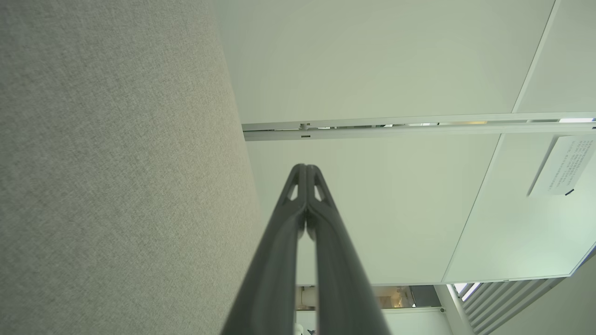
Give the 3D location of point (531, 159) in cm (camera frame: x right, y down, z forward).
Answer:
(91.3, 0.0, 84.2)

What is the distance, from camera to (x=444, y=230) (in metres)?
1.076

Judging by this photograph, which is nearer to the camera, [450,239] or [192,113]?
[192,113]

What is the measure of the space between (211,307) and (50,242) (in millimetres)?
243

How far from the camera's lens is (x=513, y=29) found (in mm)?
639

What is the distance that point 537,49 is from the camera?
2.160ft

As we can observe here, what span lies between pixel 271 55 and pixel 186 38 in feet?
1.669

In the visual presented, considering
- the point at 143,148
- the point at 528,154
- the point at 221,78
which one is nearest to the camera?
the point at 143,148

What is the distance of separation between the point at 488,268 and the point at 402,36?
1312 mm

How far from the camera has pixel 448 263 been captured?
1192 mm

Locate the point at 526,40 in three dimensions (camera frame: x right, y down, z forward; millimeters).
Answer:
(701, -365, 649)

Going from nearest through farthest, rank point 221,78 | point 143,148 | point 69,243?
point 69,243
point 143,148
point 221,78

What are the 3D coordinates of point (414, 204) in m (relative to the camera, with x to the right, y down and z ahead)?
(0.526, 0.205, 1.009)

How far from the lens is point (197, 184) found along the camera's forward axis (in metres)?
0.280

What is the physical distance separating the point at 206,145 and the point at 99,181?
0.491 ft

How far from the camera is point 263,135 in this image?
89.0 cm

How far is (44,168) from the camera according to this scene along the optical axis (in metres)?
0.125

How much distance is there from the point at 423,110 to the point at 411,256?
814 millimetres

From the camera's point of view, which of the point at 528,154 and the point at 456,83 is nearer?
the point at 456,83

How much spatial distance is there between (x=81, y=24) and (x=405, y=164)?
3.160 ft

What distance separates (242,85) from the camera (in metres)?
0.786

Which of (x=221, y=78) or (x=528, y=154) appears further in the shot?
(x=528, y=154)

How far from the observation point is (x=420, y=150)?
0.869 m
